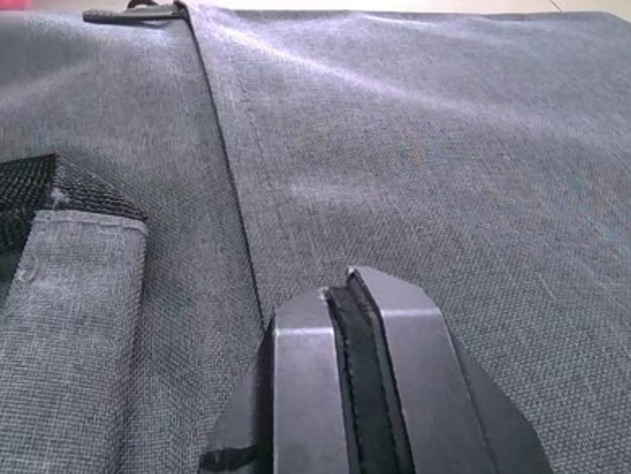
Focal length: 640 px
If you measured straight from the spot at pixel (510, 238) to the spot at pixel (479, 272) with a ruler, what would you get? [millimetres]
Answer: 15 mm
Which is farther away in this picture, the spot at pixel (211, 105) or the spot at pixel (510, 238)?
Answer: the spot at pixel (211, 105)
For this image, determine the depth of the spot at pixel (479, 272). [millimetres]
Answer: 128 mm
How far from the spot at pixel (151, 374) is the spot at pixel (211, 105)? [millimetres]
Answer: 86 mm
